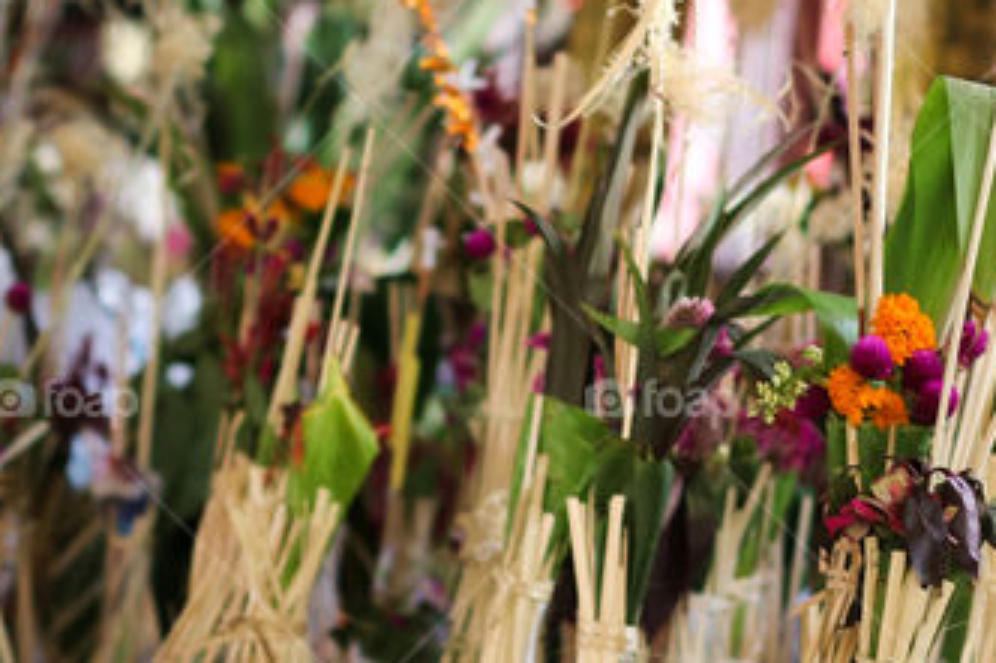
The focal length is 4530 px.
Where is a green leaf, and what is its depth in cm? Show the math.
Position in the image: (952, 193)
Opposite edges: (925, 307), (982, 85)
Apparent size = √((982 − 925)² + (307 − 85)²) = 229 px
Actual size ≈ 8.0 cm
Distance from the camera = focal length × actual size / apparent size = 4530 × 8.0 / 229 = 158.3 cm
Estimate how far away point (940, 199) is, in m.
1.58
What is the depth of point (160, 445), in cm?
218.8
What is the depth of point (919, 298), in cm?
159.3
